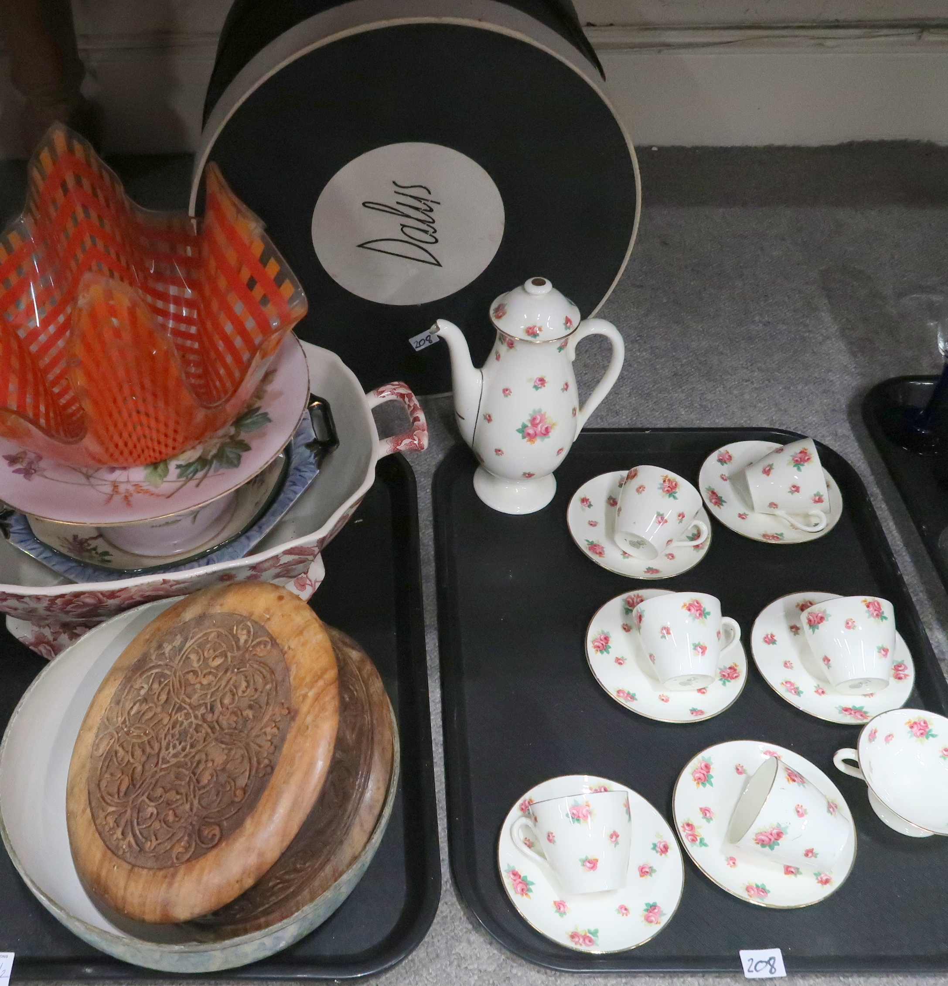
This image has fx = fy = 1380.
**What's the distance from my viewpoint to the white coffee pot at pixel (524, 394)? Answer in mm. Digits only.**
1056

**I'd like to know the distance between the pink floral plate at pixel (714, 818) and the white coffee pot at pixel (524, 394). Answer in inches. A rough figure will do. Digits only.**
13

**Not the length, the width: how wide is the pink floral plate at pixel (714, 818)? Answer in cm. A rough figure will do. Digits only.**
11

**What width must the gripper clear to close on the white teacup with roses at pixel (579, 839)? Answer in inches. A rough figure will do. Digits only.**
3

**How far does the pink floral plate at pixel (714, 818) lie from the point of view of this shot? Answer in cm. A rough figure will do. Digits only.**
97

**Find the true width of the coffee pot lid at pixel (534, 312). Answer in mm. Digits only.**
65

